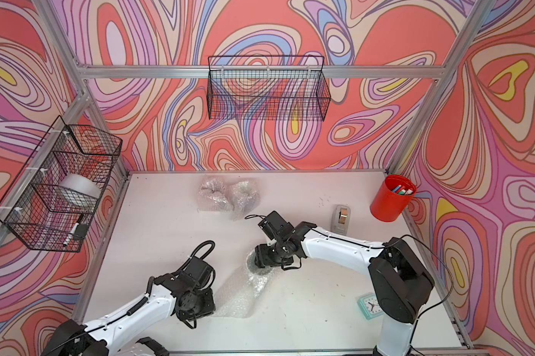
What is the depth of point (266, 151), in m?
1.193
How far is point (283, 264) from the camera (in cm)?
79.2
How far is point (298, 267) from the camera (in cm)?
74.5
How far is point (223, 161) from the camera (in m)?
1.228
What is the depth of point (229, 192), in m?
1.051
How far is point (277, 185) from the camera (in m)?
1.250
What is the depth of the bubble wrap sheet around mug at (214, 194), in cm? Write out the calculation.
Edges: (197, 194), (232, 194)
Physical span ≈ 12.9 cm
Span in pixels = 232 - 197 = 35 px
Focal length ≈ 280 px
Distance from the camera = focal length × physical span / span in pixels = 280 × 12.9 / 35 = 103.2 cm
